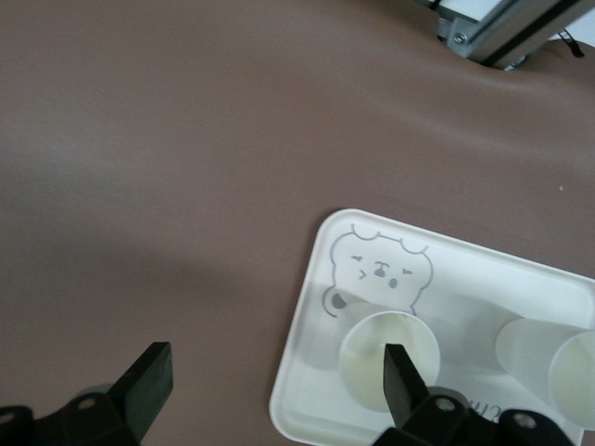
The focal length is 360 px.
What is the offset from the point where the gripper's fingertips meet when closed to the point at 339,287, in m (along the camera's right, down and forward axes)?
(0.047, -0.005, 0.176)

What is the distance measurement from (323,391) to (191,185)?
0.229m

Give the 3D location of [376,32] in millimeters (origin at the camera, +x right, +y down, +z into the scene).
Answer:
(75, -191, 351)

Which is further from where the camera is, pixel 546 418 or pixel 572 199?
pixel 572 199

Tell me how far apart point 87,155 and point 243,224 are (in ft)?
0.506

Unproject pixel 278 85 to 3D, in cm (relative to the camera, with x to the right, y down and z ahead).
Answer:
(-2.1, -13.5, 34.2)

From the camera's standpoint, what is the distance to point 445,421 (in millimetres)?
97

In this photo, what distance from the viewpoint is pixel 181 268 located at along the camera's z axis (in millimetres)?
332

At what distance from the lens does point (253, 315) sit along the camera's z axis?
33.7 cm

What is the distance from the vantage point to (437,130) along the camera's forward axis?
0.354 meters

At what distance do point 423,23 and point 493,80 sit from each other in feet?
0.294

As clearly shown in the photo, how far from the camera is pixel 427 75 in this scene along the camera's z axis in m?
0.354

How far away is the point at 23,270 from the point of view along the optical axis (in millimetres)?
320

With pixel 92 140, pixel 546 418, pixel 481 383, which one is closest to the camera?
pixel 546 418

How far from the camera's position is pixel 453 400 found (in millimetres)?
104

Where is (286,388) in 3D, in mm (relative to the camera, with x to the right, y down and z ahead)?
(-13, 150, 332)

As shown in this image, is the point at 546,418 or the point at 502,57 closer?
the point at 546,418

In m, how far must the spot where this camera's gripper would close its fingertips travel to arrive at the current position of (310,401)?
0.200

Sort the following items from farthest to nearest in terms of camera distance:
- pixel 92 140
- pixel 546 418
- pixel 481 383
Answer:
pixel 481 383
pixel 92 140
pixel 546 418

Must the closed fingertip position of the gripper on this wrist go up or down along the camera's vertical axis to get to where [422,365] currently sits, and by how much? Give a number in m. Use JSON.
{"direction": "down", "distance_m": 0.062}

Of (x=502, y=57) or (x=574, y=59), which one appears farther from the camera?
(x=574, y=59)

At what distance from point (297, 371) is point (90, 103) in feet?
1.021

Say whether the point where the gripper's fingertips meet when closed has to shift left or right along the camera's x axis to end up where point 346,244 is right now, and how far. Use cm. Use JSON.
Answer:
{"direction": "right", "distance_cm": 5.4}

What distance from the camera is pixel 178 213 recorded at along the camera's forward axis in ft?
1.091

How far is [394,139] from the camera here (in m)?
0.351

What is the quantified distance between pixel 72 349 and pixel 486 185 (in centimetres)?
42.2

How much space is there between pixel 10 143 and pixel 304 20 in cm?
29.2
